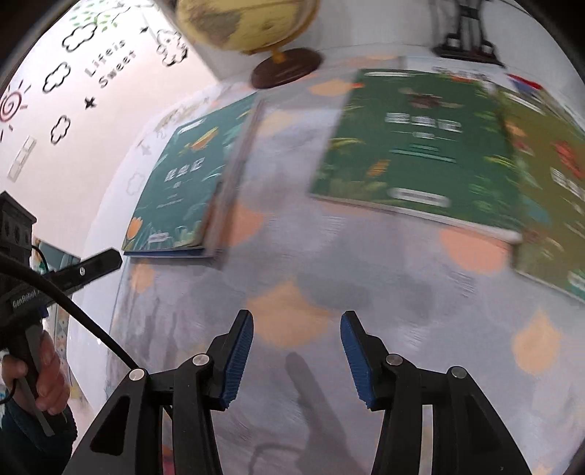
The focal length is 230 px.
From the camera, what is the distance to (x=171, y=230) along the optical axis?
192 millimetres

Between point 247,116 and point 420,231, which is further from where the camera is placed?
point 247,116

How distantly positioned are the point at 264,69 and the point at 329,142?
255mm

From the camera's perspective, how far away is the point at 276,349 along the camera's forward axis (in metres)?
0.14

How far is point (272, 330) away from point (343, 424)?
79 millimetres

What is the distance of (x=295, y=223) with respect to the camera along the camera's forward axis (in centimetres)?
16.3

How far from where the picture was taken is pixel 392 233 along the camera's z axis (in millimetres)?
134

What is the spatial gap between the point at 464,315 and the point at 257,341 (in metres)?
0.14

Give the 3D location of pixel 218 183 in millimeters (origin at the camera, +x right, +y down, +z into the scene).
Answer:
(-67, -64, 186)

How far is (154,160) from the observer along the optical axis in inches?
13.24

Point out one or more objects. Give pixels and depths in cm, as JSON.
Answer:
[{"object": "cover", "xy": [414, 146], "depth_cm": 14.2}]

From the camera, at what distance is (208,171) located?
0.20m

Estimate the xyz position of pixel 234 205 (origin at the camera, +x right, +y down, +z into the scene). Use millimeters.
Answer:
(-53, -45, 192)

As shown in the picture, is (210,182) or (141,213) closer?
(210,182)

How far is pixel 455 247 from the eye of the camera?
0.380 ft

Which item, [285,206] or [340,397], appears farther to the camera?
[285,206]

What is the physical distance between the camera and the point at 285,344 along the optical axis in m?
0.14

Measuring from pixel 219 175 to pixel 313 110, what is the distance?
0.397 ft
